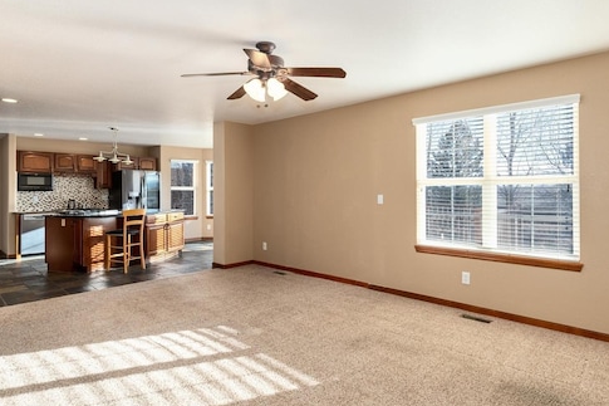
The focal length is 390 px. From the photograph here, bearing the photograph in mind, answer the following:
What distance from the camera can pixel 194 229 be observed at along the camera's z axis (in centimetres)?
999

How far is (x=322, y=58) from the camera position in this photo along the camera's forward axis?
3.38 meters

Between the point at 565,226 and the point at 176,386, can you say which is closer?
the point at 176,386

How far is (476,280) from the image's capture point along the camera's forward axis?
4.16 meters

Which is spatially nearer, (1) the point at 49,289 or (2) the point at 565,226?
(2) the point at 565,226

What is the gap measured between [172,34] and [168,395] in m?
2.47

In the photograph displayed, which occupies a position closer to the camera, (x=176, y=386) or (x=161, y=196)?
(x=176, y=386)

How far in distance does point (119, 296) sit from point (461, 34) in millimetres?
4609

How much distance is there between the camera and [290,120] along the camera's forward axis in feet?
20.0

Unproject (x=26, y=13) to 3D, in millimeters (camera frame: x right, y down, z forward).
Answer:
(-1784, -1218, 2414)

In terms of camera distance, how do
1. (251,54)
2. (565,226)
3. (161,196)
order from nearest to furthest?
(251,54)
(565,226)
(161,196)

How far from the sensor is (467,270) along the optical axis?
422 cm

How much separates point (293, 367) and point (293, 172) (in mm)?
3614

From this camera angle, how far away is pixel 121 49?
309cm

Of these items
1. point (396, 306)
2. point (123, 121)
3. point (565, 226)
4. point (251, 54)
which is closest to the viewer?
point (251, 54)

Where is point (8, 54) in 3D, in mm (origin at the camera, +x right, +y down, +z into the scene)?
(-2482, -1241, 3156)

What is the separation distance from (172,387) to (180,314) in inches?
61.9

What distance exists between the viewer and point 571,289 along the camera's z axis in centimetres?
356

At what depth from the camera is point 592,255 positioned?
3454mm

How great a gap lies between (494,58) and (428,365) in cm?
262

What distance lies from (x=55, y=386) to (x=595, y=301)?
421 cm

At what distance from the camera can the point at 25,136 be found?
307 inches

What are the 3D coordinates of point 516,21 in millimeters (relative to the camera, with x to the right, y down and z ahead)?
(1464, -1252, 2697)
